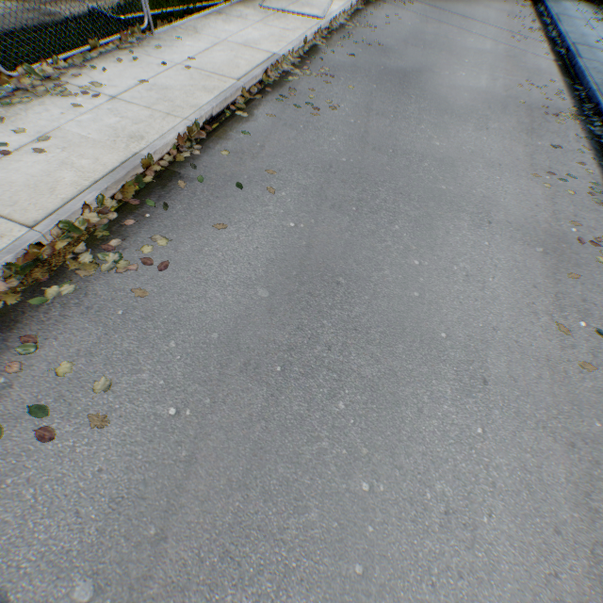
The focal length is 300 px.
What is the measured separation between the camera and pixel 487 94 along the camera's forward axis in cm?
754

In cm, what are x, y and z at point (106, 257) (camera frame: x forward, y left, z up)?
(343, 221, 50)

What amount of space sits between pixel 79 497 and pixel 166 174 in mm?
3968

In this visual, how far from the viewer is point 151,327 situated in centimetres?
300

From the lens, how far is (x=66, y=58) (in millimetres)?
5461

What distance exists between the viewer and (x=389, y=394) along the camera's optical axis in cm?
286

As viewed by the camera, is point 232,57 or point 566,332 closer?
point 566,332

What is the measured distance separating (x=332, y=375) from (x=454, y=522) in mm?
1451

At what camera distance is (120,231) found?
12.1 ft

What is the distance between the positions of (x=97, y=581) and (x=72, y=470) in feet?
2.45

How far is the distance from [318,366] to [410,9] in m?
15.6

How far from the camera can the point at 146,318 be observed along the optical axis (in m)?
3.04

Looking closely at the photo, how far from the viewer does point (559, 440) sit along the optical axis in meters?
2.77

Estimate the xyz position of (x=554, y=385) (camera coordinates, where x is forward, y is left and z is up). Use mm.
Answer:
(3088, -2591, -864)

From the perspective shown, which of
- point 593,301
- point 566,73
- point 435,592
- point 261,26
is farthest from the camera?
point 566,73

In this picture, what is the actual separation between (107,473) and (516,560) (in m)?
3.12

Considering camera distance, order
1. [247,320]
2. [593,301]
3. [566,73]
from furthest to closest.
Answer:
1. [566,73]
2. [593,301]
3. [247,320]

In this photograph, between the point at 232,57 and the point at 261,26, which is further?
the point at 261,26

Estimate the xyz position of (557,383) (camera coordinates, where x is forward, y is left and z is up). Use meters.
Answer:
(3.10, -2.63, -0.85)

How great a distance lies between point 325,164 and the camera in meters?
4.99

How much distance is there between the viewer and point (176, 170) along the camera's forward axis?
4488 millimetres

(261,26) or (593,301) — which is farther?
(261,26)

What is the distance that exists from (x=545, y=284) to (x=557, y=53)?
475 inches
